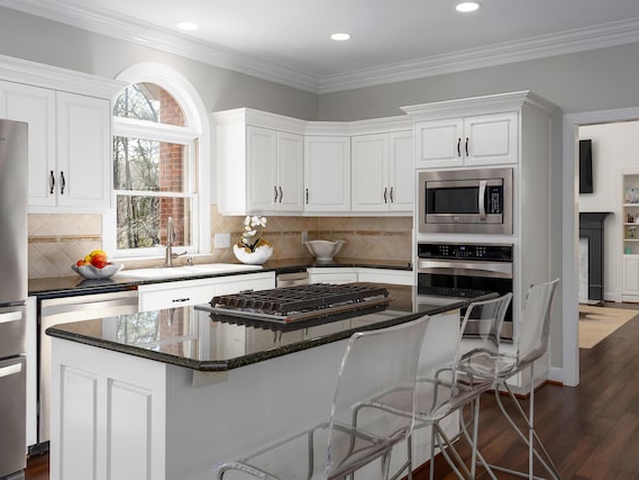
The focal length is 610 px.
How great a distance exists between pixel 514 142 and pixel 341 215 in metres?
1.91

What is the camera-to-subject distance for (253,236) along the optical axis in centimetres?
565

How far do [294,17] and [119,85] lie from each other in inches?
53.9

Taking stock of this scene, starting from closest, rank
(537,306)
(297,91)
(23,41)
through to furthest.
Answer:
(537,306) < (23,41) < (297,91)

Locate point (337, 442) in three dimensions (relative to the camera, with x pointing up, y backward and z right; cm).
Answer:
(-57, -170, 5)

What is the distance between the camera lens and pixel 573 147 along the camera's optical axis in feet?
16.2

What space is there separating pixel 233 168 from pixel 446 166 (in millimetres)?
1830

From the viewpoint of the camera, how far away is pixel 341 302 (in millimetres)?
2610

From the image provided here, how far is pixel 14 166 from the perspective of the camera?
3.17 meters

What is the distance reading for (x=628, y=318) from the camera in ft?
26.3

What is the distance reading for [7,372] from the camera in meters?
3.18

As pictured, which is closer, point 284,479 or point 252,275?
point 284,479

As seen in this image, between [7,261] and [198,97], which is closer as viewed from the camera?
[7,261]

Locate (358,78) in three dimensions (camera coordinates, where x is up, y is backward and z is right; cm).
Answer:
(163, -611, 40)

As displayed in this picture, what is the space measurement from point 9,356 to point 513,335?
3.40m

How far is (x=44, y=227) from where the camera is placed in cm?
411

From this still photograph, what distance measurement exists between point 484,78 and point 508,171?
4.01 feet

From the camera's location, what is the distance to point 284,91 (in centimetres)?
612

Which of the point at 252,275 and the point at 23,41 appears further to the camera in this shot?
the point at 252,275

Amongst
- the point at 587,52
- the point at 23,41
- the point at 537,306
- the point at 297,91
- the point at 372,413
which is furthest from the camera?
the point at 297,91

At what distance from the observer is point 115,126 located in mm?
4646

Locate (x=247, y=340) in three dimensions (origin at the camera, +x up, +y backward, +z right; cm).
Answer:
(-32, -198, -23)

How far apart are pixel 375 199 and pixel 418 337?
3.84 meters
